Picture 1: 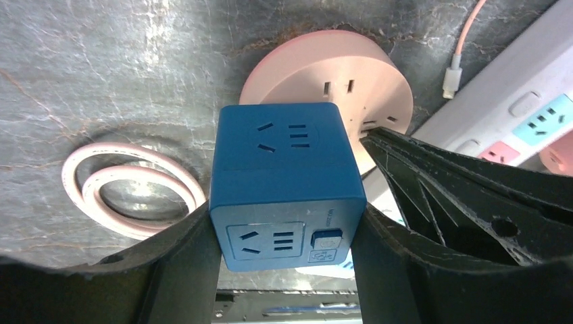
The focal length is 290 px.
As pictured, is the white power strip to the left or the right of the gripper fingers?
right
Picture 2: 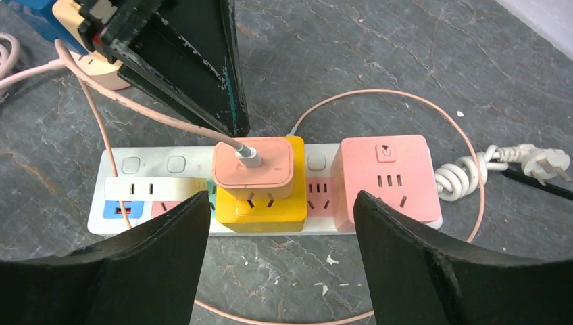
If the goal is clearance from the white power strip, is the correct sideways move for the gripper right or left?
right
